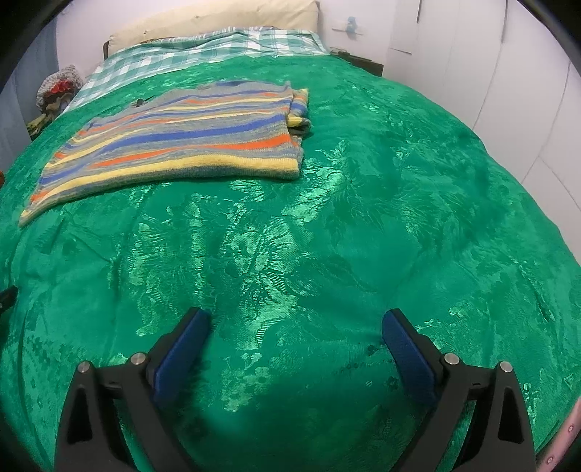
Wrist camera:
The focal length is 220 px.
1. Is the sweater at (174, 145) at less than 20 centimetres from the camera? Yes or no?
yes
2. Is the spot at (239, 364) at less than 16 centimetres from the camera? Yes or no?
yes
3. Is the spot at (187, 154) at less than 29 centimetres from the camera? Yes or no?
yes
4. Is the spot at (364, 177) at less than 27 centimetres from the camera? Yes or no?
yes
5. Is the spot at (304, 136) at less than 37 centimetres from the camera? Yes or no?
yes
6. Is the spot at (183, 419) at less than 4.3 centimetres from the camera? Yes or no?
no
